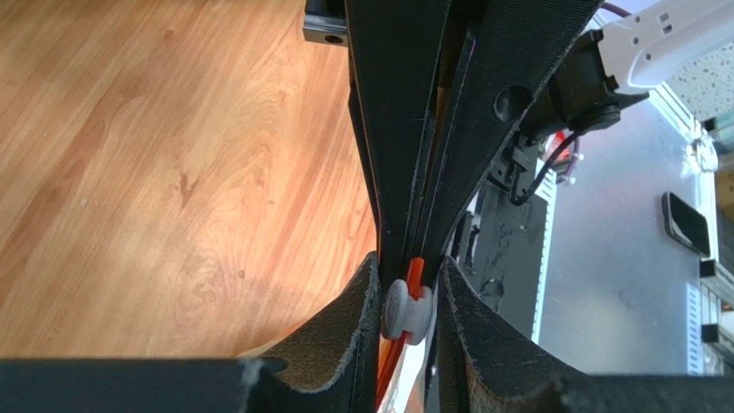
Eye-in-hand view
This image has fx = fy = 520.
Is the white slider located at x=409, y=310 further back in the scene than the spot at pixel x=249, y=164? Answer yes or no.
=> no
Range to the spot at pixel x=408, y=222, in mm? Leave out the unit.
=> 137
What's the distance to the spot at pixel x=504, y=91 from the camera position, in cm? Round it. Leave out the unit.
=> 12
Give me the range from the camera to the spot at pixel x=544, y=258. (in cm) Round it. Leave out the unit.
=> 57
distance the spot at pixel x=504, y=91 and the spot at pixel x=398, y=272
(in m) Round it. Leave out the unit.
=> 0.06
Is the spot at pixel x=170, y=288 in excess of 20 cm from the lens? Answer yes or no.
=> yes
